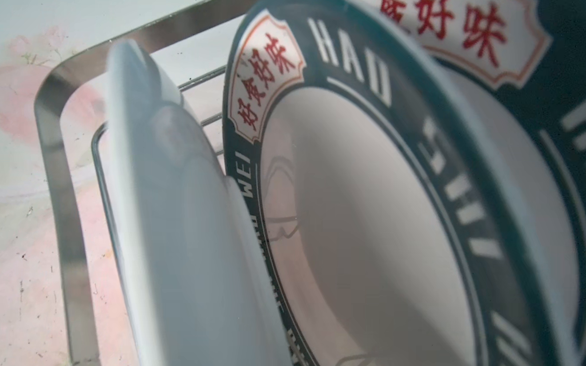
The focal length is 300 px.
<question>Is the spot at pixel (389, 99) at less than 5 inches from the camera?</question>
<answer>Yes</answer>
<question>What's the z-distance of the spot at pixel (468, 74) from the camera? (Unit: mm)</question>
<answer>Around 83 millimeters</answer>
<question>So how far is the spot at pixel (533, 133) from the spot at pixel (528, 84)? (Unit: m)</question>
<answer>Around 0.010 meters</answer>
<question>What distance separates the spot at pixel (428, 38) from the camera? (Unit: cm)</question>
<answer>Around 8.9 centimeters</answer>
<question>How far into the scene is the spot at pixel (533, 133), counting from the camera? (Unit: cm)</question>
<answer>Around 7.2 centimeters</answer>
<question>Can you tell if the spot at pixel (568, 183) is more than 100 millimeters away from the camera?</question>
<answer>No</answer>
